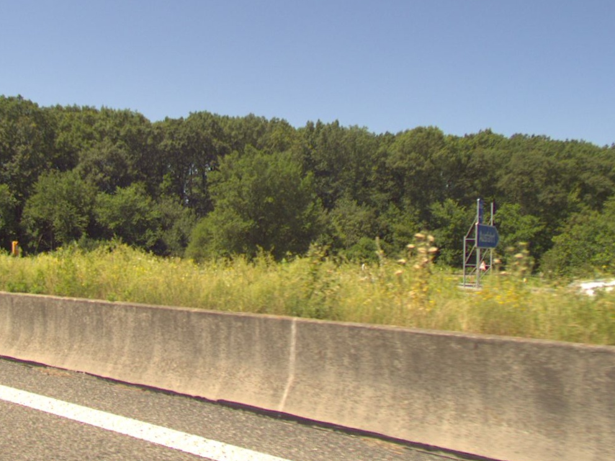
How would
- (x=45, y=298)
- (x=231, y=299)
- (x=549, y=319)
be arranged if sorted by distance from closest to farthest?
(x=549, y=319), (x=231, y=299), (x=45, y=298)

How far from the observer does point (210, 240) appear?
202 ft

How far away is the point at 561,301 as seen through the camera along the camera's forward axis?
5.84 metres

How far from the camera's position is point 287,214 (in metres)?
52.1

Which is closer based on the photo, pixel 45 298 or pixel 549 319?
pixel 549 319

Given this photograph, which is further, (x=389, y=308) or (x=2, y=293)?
(x=2, y=293)

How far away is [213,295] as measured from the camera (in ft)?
20.8

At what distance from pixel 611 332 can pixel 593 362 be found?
0.55 metres

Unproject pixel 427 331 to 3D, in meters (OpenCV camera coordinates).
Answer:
(0.82, 0.69, 4.63)

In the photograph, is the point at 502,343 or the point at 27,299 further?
the point at 27,299

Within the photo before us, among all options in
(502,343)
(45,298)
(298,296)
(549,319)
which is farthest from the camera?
(45,298)

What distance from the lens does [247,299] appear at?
20.5ft

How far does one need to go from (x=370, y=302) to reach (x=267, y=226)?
1821 inches

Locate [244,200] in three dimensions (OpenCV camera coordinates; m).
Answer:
(-5.17, -2.39, 49.89)

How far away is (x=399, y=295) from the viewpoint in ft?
18.9

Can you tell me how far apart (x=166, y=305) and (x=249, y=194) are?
154ft

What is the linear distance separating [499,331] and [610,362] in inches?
33.0

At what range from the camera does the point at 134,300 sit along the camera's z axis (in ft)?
21.6

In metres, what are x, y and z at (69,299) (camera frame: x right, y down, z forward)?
(-2.64, 0.75, 6.58)

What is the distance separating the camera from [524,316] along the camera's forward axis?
189 inches

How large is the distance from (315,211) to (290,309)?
62.3m

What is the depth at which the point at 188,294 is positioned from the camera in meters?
6.59

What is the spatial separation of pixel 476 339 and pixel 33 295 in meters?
5.19
